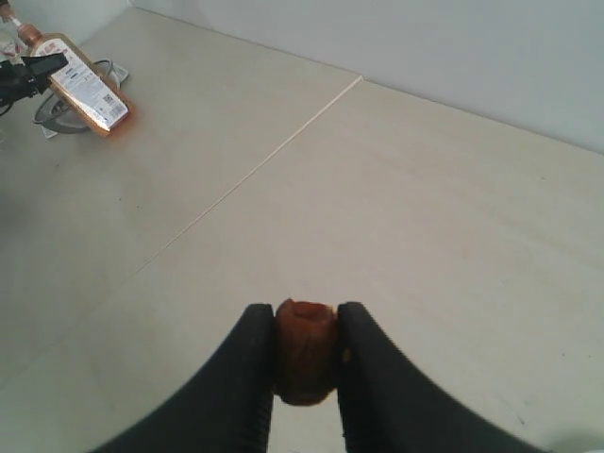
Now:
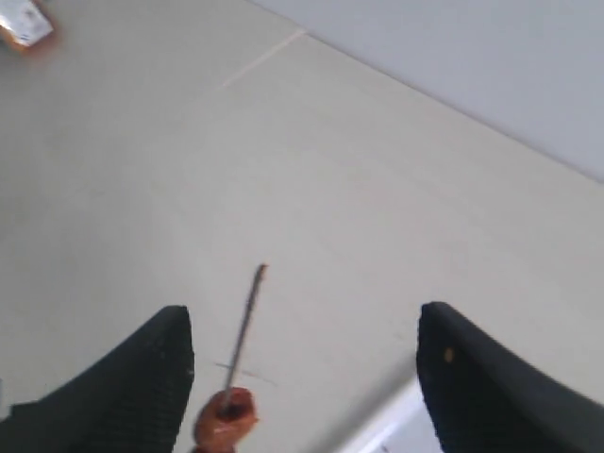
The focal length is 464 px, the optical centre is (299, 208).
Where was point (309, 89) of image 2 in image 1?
[370, 134]
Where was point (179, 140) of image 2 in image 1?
[242, 200]
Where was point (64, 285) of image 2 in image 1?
[132, 359]
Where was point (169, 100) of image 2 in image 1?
[232, 162]
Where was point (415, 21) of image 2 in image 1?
[480, 45]
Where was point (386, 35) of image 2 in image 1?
[449, 66]
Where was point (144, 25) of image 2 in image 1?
[210, 96]
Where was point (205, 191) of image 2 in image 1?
[268, 250]
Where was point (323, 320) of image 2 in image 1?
hidden
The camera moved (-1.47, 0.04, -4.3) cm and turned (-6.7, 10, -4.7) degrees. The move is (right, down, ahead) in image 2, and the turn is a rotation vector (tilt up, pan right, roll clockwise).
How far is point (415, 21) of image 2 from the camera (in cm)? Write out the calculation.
Match in image 1: (480, 45)
Lens distortion: small
Without the rotation = (480, 45) rotated by (6.7, -10, 4.7) degrees = (412, 4)
Shift in y = 4 - 21 = -17 px
Pixels from centre = 4 - 208 = -204 px
Depth = (focal length · move down - pixels from centre · move ahead) / shift = (464 · 0.04 - (-204) · (-4.3)) / (-17) = (18.56 - 877.2) / (-17) = -858.64 / (-17) = 50.5 cm
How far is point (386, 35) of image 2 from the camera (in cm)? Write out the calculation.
Match in image 1: (449, 66)
Lens distortion: small
Without the rotation = (449, 66) rotated by (6.7, -10, 4.7) degrees = (381, 21)
Shift in y = 21 - 35 = -14 px
Pixels from centre = 21 - 208 = -187 px
Depth = (focal length · move down - pixels from centre · move ahead) / shift = (464 · 0.04 - (-187) · (-4.3)) / (-14) = (18.56 - 804.1) / (-14) = -785.54 / (-14) = 56.1 cm
